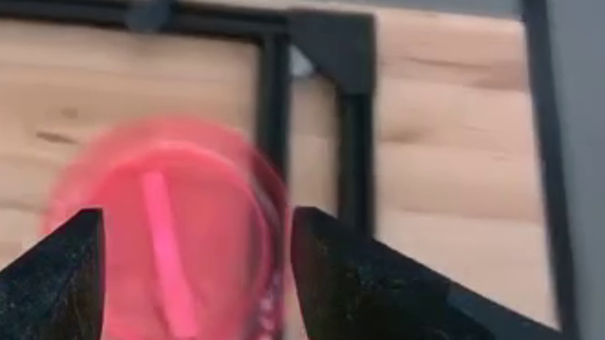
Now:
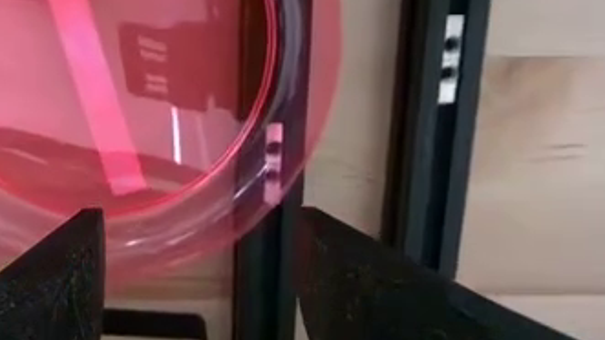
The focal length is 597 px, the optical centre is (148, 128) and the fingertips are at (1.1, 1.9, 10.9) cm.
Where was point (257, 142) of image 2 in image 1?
[255, 309]
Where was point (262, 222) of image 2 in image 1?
out of view
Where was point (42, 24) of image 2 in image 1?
[144, 237]
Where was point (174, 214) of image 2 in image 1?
out of view
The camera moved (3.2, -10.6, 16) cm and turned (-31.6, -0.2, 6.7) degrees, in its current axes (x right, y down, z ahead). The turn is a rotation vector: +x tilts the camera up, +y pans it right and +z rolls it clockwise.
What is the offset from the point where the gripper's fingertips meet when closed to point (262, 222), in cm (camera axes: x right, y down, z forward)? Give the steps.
In image 1: out of view, so can't triangulate
Depth by eye: about 21.2 cm
Right of the camera = (x - centre x) * depth / focal length = (262 - 148) * 21.2 / 597 = 4.0 cm
Down from the camera = (y - centre y) * depth / focal length = (222 - 128) * 21.2 / 597 = 3.3 cm
From the fingertips = (right, down, depth) - fingertips = (4.0, 3.3, 21.2) - (1.1, 1.9, 10.9) = (2.9, 1.4, 10.3) cm
Between the fingers? no
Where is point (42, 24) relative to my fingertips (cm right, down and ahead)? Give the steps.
In image 1: (144, 237)
Lens distortion: small
Without the rotation = (144, 237) rotated by (31.6, 0.2, -6.7) degrees = (139, -104)
Shift in y = -104 - 24 = -128 px
Pixels from centre = -104 - 128 = -232 px
Depth = (focal length * move down - pixels from centre * move ahead) / shift = (597 * (-10.6) - (-232) * 16) / (-128) = (-6328.2 - (-3712)) / (-128) = -2616.2 / (-128) = 20.4 cm
Right of the camera = (x - centre x) * depth / focal length = (42 - 148) * 20.4 / 597 = -3.6 cm
Down from the camera = (y - centre y) * depth / focal length = (24 - 128) * 20.4 / 597 = -3.6 cm
From the fingertips = (right, down, depth) - fingertips = (-3.6, -3.6, 20.4) - (1.1, 1.9, 10.9) = (-4.7, -5.5, 9.5) cm
Between the fingers? no
